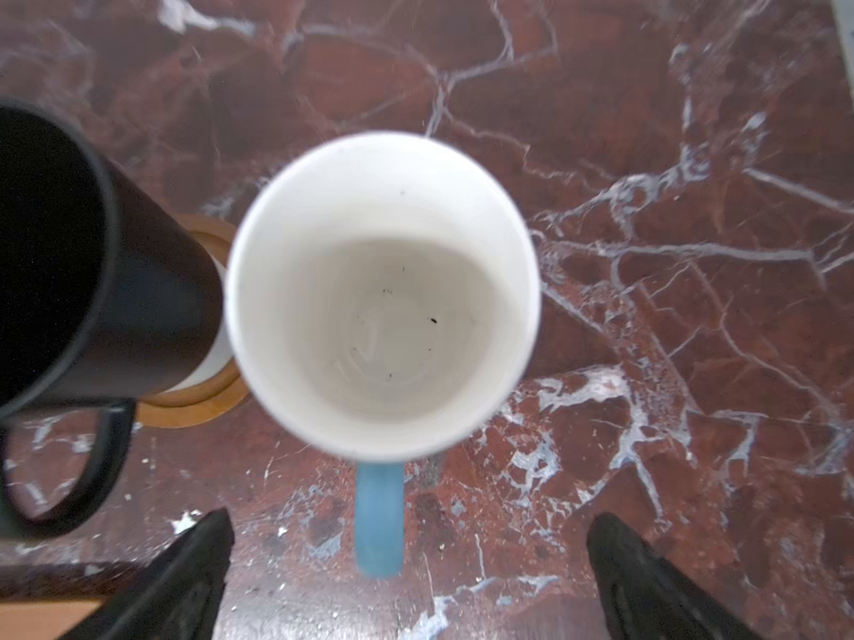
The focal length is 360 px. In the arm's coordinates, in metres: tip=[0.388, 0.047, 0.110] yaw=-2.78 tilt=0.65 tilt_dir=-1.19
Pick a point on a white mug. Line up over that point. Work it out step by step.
White mug: at (434, 345)
Where the gripper would land: (404, 460)
Gap right in the picture ~ 0.016 m
Gap up in the picture ~ 0.057 m
Picture right, in the arm's axes = (cos(yaw), sin(yaw)) = (cos(-2.78), sin(-2.78)) = (-0.935, -0.354)
Picture up, in the arm's axes = (-sin(yaw), cos(yaw)) = (0.354, -0.935)
Move = gap right * picture right + gap up * picture up = 0.016 * (-0.935, -0.354) + 0.057 * (0.354, -0.935) = (0.005, -0.059) m
New position = tip + move = (0.388, 0.047) + (0.005, -0.059) = (0.393, -0.012) m
Length of the move = sqrt(0.005**2 + (-0.059)**2) = 0.059 m
Lined up before moving (within 0.02 m)? 0.059 >= 0.02, so no
